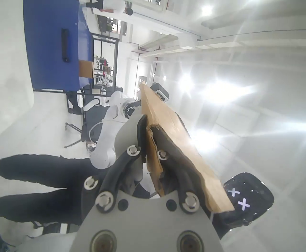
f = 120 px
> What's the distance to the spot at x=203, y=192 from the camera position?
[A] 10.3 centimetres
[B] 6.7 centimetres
[B]
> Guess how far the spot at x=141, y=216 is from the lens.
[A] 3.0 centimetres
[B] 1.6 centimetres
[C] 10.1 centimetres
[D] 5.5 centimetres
[D]
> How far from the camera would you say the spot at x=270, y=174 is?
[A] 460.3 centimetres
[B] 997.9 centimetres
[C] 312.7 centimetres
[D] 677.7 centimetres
[C]
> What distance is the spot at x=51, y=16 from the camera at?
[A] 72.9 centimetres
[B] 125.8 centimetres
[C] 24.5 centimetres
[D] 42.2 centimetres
[D]
